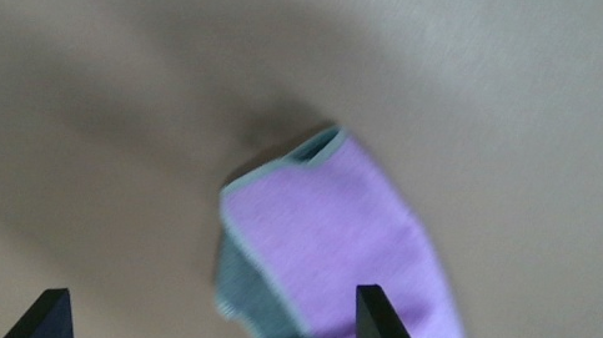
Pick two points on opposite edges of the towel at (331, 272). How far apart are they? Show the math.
True size ~ 12.5 cm
Edge pixels: (240, 321), (421, 225)
Size in pixels = sqrt((421 - 240)**2 + (321 - 225)**2) = 205 px
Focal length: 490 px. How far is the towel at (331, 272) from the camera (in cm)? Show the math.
Distance from the camera = focal length * true size / size in pixels = 490 * 12.5 / 205 = 29.9 cm
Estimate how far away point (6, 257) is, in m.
0.325
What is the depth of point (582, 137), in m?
0.249
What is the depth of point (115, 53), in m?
0.284
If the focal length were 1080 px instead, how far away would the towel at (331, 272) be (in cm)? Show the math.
Distance from the camera = focal length * true size / size in pixels = 1080 * 12.5 / 205 = 65.9 cm
